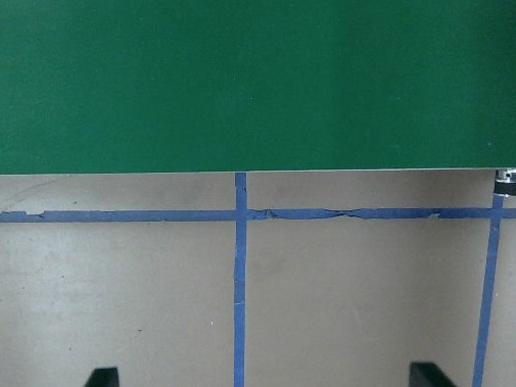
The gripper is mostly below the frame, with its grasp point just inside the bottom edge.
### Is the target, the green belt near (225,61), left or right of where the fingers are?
The answer is left.

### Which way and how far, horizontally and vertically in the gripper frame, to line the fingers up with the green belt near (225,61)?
It's 13 mm left and 141 mm up.

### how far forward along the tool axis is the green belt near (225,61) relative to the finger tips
About 185 mm.

